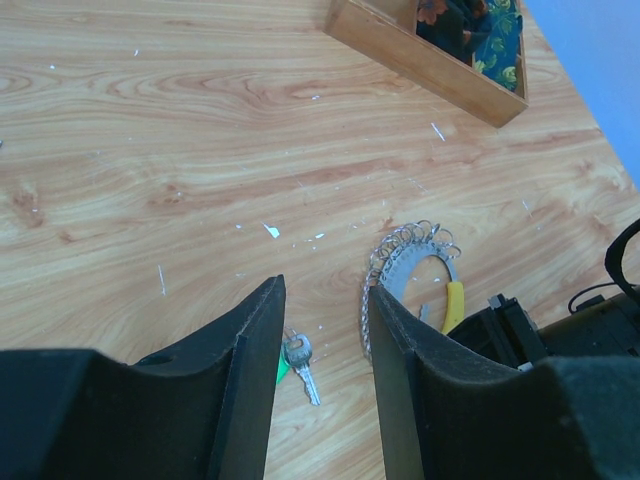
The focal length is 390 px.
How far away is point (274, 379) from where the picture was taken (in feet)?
0.426

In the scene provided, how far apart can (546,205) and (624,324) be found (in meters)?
0.323

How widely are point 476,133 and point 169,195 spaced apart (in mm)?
379

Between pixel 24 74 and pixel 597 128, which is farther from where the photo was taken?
pixel 597 128

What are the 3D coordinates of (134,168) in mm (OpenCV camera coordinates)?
(-145, -57, 293)

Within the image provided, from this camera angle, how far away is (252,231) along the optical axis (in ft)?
1.034

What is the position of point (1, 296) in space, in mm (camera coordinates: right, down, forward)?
(-195, 32, 231)

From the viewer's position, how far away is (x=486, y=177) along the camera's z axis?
0.468m

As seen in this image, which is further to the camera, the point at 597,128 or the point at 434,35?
the point at 597,128

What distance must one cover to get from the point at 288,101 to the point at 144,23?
0.465 ft

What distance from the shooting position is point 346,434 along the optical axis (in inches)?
11.38

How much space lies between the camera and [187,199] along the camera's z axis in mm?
302

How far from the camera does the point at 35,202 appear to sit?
0.257 m

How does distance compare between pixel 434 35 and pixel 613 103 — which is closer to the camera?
pixel 434 35

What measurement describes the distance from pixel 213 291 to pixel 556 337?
22.9cm

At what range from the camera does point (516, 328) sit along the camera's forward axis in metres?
0.241

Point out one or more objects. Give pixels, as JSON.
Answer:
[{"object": "keyring", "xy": [400, 243]}]

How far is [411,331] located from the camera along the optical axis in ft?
0.316
